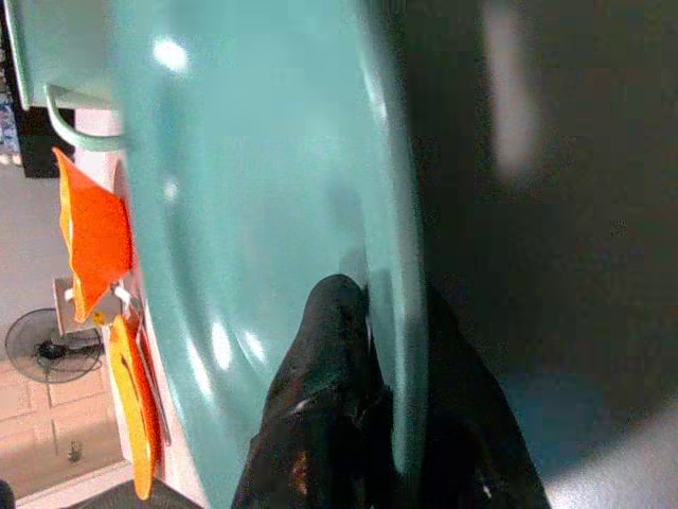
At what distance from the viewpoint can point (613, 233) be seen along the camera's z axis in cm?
7.4

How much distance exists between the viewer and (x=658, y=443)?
0.071m

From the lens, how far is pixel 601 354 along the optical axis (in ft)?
0.253

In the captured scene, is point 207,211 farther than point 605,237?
Yes

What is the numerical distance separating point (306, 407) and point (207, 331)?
0.150 m

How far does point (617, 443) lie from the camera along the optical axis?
0.251 feet

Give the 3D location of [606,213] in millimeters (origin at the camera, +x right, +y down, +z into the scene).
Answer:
(46, -6, 74)

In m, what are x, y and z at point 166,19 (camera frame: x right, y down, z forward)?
(-0.063, -0.083, 0.155)

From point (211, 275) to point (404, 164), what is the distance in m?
0.157

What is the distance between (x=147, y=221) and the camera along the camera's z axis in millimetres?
206

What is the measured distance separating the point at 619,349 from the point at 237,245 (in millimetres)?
133

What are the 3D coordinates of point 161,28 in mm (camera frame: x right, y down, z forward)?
(-66, -82, 159)

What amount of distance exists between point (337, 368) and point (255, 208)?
94 mm

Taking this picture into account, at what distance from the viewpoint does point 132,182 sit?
0.201m

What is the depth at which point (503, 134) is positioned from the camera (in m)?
0.086

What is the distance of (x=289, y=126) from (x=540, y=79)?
0.210ft

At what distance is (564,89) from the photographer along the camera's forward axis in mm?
76

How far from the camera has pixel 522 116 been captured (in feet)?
0.270

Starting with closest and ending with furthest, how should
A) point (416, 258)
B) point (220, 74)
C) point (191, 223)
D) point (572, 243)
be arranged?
point (416, 258) < point (572, 243) < point (220, 74) < point (191, 223)

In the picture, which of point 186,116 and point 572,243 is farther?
point 186,116

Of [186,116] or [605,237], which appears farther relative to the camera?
[186,116]

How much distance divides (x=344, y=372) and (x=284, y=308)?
0.082 metres

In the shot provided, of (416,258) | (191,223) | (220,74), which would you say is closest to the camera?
(416,258)
